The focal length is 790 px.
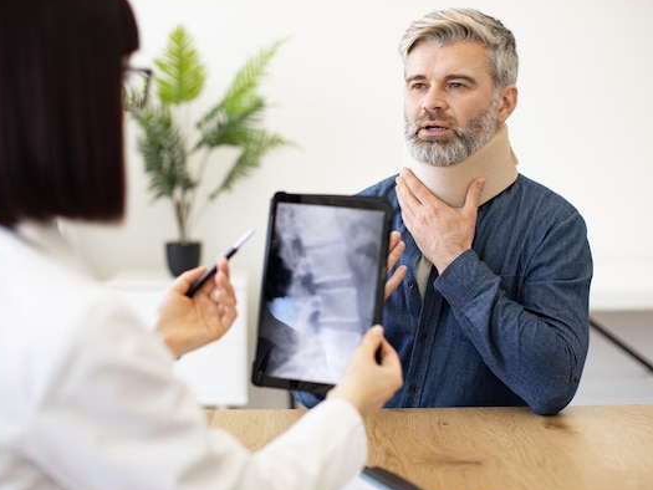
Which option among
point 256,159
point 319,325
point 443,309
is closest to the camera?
point 319,325

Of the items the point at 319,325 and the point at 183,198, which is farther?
the point at 183,198

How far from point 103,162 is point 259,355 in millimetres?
528

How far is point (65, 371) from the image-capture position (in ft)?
2.34

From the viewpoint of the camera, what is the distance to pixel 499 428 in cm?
135

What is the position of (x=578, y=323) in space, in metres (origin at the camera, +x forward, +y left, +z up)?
(1.44, -0.46, -0.15)

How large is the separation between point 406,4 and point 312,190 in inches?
35.5

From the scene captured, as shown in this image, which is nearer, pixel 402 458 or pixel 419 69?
pixel 402 458

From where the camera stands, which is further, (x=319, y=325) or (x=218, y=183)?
(x=218, y=183)

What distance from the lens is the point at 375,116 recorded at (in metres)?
3.45

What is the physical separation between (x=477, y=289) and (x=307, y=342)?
1.24ft

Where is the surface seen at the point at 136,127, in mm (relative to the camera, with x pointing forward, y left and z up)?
(3436, 825, 510)

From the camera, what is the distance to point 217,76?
11.2ft

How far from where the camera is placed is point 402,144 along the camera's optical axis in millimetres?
3460

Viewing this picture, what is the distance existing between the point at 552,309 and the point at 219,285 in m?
0.61

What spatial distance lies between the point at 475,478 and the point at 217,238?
2.48 m

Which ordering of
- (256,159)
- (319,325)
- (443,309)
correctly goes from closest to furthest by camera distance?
(319,325) < (443,309) < (256,159)

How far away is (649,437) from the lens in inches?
52.2

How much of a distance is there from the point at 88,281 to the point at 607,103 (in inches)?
122

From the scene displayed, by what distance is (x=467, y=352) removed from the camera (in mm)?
1569

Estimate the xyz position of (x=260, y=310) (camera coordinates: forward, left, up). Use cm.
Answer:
(126, 11, -10)

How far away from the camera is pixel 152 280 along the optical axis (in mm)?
3124

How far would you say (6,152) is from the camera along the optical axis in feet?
2.45
